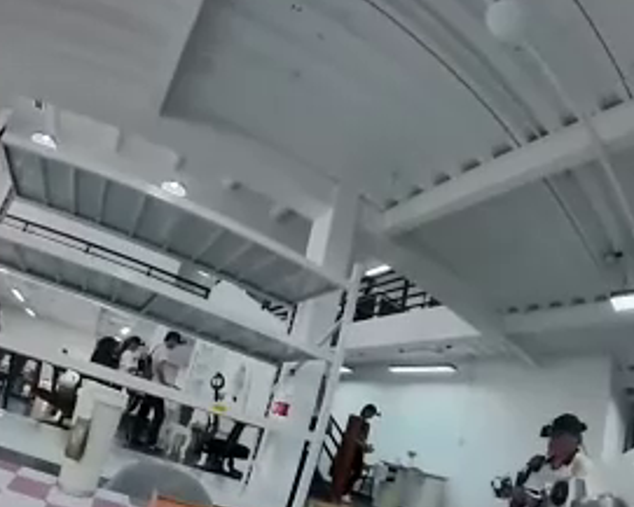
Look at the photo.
Input: Find the distance between point (52, 445) and the camera.
Output: About 1.06 meters.
Input: Which is further off, point (401, 230) or point (476, 150)?
Output: Point (401, 230).
Input: What's the z-distance of point (26, 78) from the camera?
Output: About 1.85 meters.
Input: the depth at point (462, 482)?
Output: About 4.39 meters.
Input: Report the depth value at point (464, 244).
Output: About 3.26 meters.
